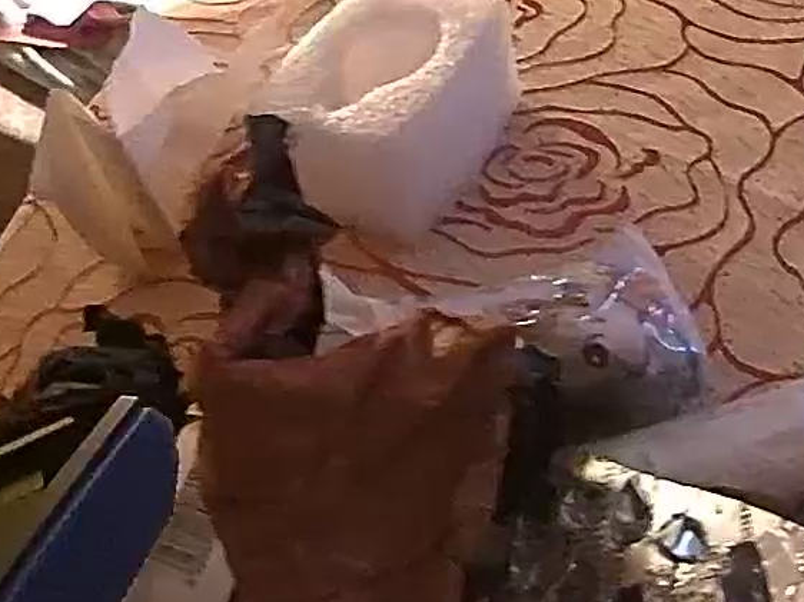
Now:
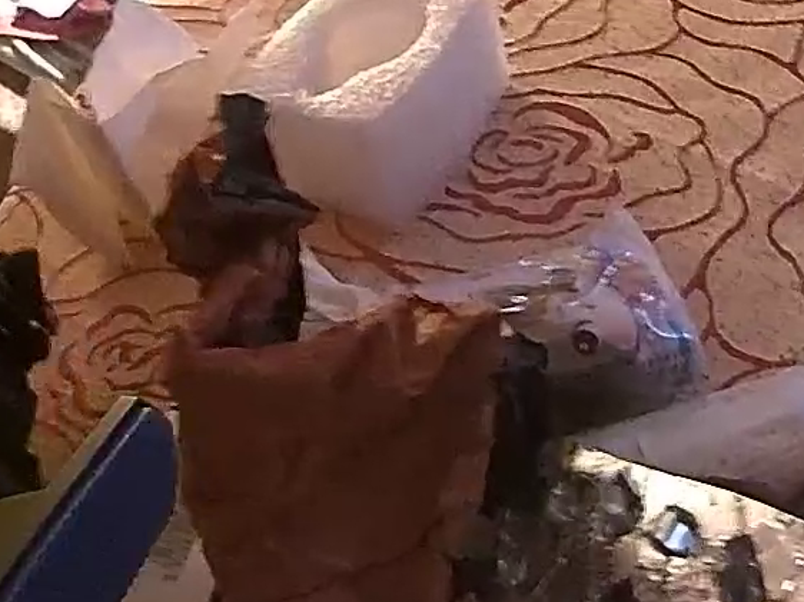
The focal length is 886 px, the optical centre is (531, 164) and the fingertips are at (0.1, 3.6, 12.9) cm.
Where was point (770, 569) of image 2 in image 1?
[774, 576]
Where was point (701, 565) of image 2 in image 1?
[707, 571]
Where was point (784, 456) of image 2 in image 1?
[789, 466]
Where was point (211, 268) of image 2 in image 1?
[235, 282]
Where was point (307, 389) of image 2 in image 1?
[329, 400]
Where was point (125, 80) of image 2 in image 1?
[143, 93]
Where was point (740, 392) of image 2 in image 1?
[746, 404]
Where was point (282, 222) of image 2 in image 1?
[305, 238]
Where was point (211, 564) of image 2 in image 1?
[231, 568]
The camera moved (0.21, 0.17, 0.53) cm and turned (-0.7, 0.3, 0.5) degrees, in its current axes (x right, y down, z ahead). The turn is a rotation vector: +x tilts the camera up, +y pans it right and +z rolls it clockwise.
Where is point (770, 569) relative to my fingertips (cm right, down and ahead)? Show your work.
Same point in image 1: (774, 576)
Lens distortion: too large to triangulate
Estimated depth: about 11.8 cm
Right of the camera: about 3.5 cm
Down from the camera: about 6.0 cm
Offset = (right, down, depth) - fingertips = (3.5, 6.0, 11.8) - (0.1, 3.6, 12.9) = (3.4, 2.4, -1.1) cm
Between the fingers? no
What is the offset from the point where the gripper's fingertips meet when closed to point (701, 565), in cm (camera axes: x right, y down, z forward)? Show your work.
Same point in image 1: (707, 571)
Lens distortion: too large to triangulate
Estimated depth: about 12.7 cm
Right of the camera: about 2.7 cm
Down from the camera: about 6.3 cm
Offset = (right, down, depth) - fingertips = (2.7, 6.3, 12.7) - (0.1, 3.6, 12.9) = (2.6, 2.7, -0.2) cm
Between the fingers? no
